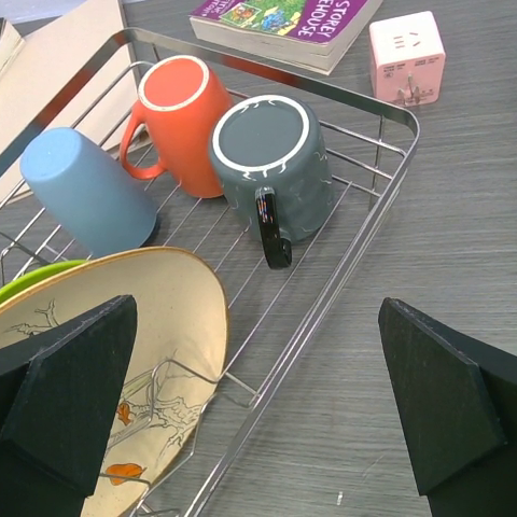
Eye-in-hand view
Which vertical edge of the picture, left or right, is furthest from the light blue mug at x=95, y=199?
right
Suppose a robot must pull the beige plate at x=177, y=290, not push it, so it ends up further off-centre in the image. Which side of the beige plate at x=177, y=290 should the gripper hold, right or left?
left
